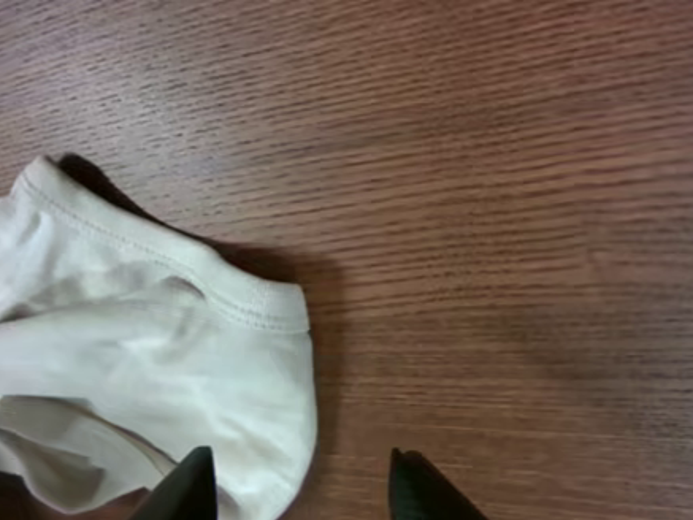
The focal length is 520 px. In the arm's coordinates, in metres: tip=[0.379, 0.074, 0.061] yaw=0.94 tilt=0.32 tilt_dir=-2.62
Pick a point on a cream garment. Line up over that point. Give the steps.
Cream garment: pixel (32, 324)
Where the gripper would land: (382, 330)
Error right in the picture ≈ -0.136 m
Error up in the picture ≈ -0.012 m
Picture right, in the arm's axes = (cos(yaw), sin(yaw)) = (cos(0.94), sin(0.94)) = (0.590, 0.808)
Picture up, in the arm's axes = (-sin(yaw), cos(yaw)) = (-0.808, 0.590)
Move = error right * picture right + error up * picture up = -0.136 * (0.590, 0.808) + (-0.012) * (-0.808, 0.590) = (-0.071, -0.117) m
Goal = tip + move = (0.379, 0.074) + (-0.071, -0.117) = (0.308, -0.043) m
Length of the move = sqrt((-0.071)^2 + (-0.117)^2) = 0.137 m
Lined up to begin with (within 0.02 m)? 0.137 >= 0.02, so no
